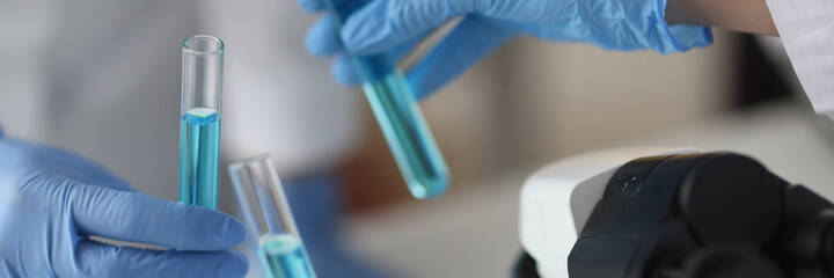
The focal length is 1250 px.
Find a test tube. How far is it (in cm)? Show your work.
Location: (200, 121)
Opposite edges: (198, 204), (203, 35)
Apparent size = √((203 - 198)² + (204 - 35)²) = 169 px
True size ≈ 6.5 cm
Depth = focal length · true size / apparent size = 1250 · 6.5 / 169 = 48.1 cm
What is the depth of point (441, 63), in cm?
65.8
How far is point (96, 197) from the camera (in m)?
0.50
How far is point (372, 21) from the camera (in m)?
0.58
